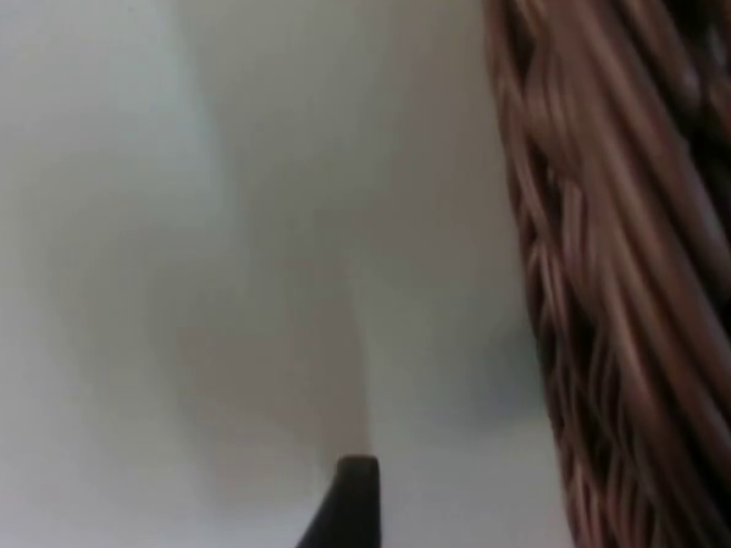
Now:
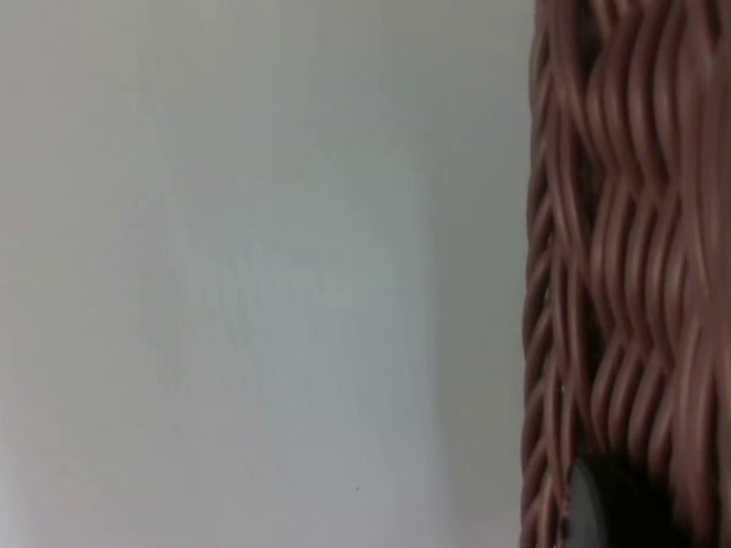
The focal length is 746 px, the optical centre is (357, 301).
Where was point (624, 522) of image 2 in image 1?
on the gripper
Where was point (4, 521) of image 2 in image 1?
out of view
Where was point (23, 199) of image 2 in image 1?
out of view
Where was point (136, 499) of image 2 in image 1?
out of view
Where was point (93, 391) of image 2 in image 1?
out of view
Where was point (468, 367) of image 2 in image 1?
out of view
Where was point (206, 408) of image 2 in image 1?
out of view
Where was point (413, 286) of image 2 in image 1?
out of view
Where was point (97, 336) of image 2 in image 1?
out of view
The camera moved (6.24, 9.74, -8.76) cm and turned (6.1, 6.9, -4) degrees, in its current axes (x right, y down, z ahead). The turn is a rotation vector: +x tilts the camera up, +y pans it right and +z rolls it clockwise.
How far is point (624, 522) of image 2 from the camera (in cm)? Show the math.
Same point in image 1: it moves with the camera, so can't triangulate
Estimated depth ≈ 12.4 cm
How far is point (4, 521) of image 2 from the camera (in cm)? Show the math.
Same point in image 1: out of view, so can't triangulate
Estimated depth ≈ 21.6 cm
